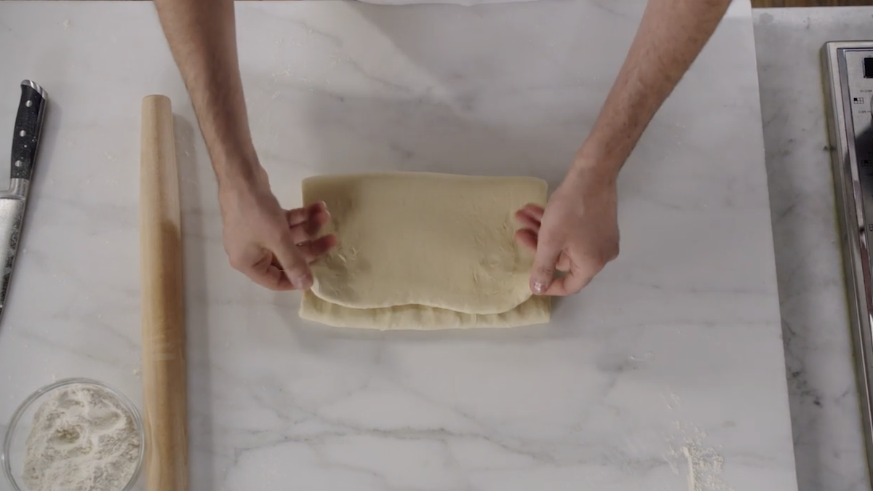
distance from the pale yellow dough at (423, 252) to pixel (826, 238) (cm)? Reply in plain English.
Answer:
Straight-line distance, the pale yellow dough at (423, 252) to pixel (826, 238): 51.1 cm.
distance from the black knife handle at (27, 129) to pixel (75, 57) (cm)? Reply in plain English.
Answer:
Straight-line distance, the black knife handle at (27, 129) to pixel (75, 57): 11.0 cm.
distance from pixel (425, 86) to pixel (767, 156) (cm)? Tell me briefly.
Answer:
Straight-line distance, pixel (425, 86) to pixel (767, 156): 44.6 cm.
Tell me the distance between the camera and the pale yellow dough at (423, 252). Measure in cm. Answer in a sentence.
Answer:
The distance from the camera to the pale yellow dough at (423, 252) is 98.1 cm.
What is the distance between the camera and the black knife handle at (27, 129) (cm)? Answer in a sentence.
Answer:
The distance from the camera to the black knife handle at (27, 129) is 104.0 cm.
